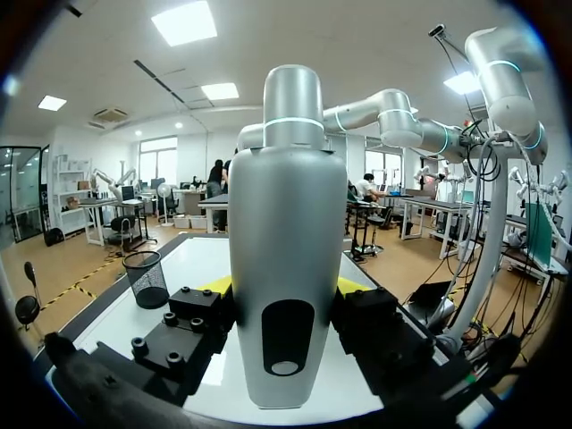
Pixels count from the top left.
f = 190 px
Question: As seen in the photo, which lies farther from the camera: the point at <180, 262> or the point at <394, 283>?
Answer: the point at <394, 283>

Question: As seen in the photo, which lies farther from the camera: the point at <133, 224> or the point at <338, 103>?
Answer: the point at <338, 103>

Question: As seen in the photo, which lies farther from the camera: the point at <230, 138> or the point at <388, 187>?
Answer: the point at <230, 138>

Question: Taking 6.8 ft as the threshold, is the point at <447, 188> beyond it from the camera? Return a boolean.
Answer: true

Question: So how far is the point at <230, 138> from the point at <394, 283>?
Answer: about 17.2 ft

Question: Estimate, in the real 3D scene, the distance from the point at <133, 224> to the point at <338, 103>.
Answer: about 13.3 ft

